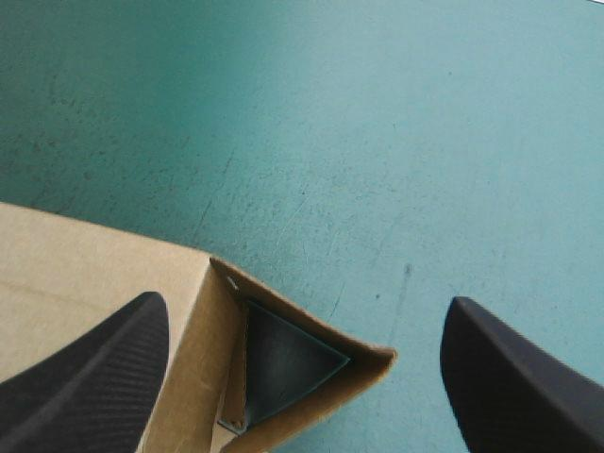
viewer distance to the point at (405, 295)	41.9 centimeters.
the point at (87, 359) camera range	8.5 centimeters.
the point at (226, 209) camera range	43.9 centimeters.
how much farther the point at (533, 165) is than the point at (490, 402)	36.8 centimeters.
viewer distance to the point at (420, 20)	51.8 centimeters.
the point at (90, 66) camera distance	48.2 centimeters.
